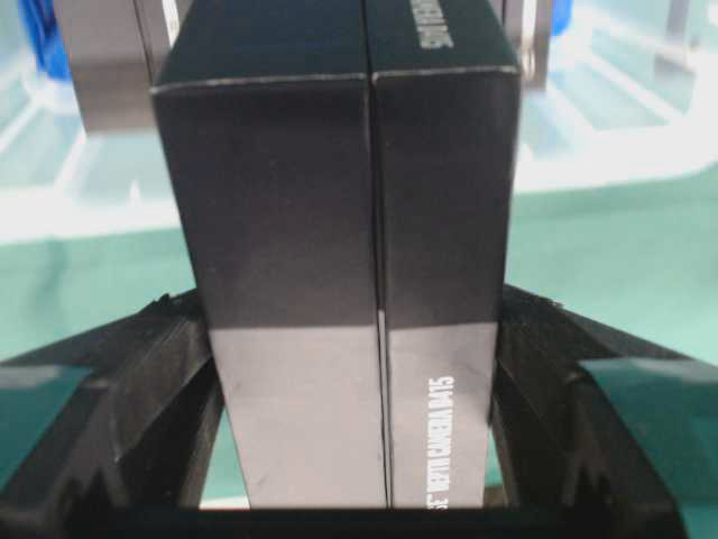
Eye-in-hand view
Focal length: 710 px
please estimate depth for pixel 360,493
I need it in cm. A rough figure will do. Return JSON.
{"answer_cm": 15}
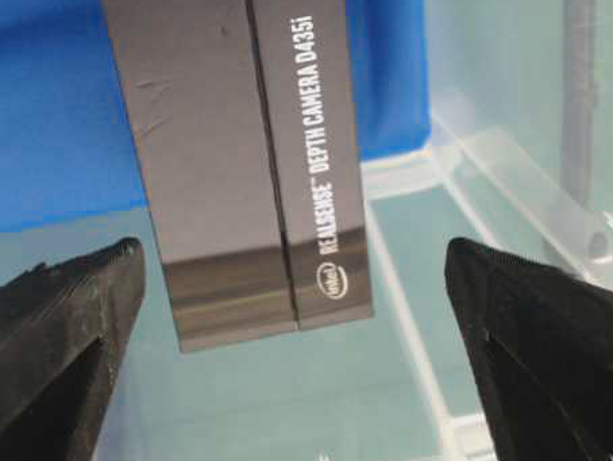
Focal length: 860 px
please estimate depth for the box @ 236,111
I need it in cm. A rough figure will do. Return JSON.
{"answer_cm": 20}
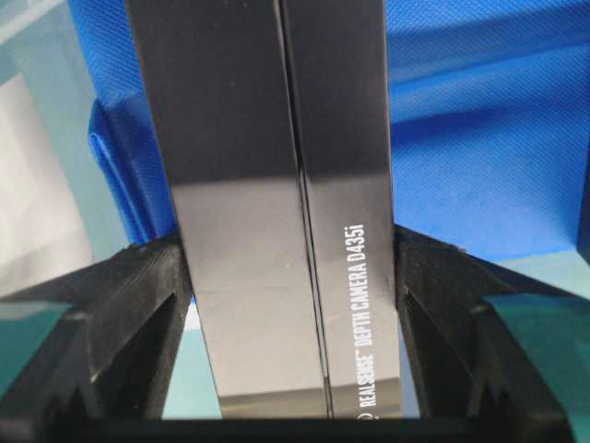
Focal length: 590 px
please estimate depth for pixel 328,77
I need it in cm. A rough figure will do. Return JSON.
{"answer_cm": 13}
